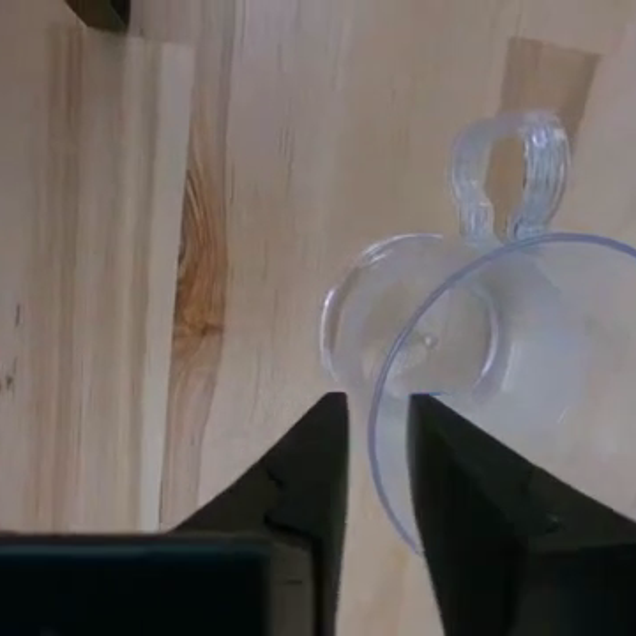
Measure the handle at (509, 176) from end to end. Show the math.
Real size ≈ 4.0 cm
Edges: (509, 113), (509, 241)
Apparent size = 241 - 113 = 128 px
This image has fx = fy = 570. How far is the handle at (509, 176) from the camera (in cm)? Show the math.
Depth = focal length · real size / apparent size = 570 · 4.0 / 128 = 17.8 cm
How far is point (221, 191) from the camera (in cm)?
17.2
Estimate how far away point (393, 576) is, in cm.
20.2
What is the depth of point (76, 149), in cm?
16.3
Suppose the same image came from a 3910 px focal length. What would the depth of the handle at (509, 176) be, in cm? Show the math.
Depth = focal length · real size / apparent size = 3910 · 4.0 / 128 = 122.2 cm
